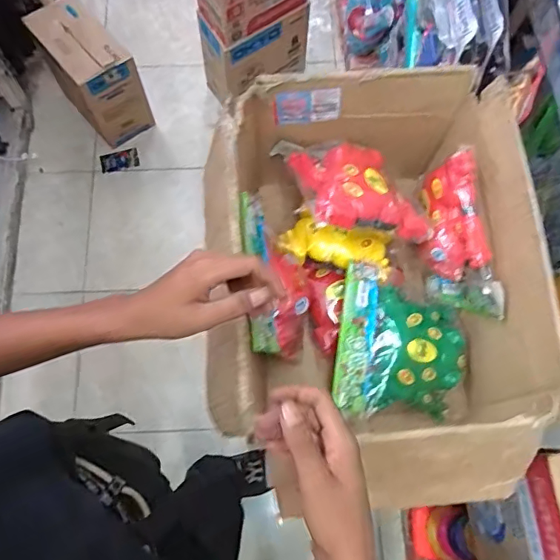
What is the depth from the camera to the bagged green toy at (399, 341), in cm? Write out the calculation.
Edges: (362, 262), (362, 418)
Physical span parallel to the image plane ≈ 20.6 cm
Apparent span = 418 − 262 = 156 px
Focal length ≈ 500 px
Depth = focal length × physical span ÷ apparent span = 500 × 20.6 ÷ 156 = 66.0 cm
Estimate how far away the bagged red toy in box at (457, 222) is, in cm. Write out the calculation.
Edges: (461, 147), (499, 320)
Physical span parallel to the image plane ≈ 22.3 cm
Apparent span = √((499 − 461)² + (320 − 147)²) = 177 px
Depth = focal length × physical span ÷ apparent span = 500 × 22.3 ÷ 177 = 63.0 cm
